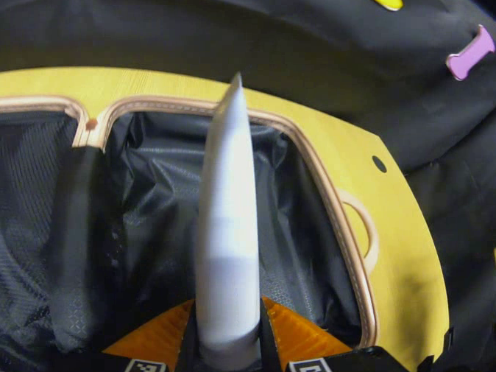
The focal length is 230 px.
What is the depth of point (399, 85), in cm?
37.0
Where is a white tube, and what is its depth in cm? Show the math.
Pixel: (225, 244)
Opposite edges: (197, 221), (257, 221)
Span in the image = 257 - 197 = 60 px
Physical span ≈ 3.0 cm
Depth = focal length · physical span / span in the image = 230 · 3.0 / 60 = 11.5 cm
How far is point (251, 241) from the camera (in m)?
0.112
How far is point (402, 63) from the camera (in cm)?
30.4
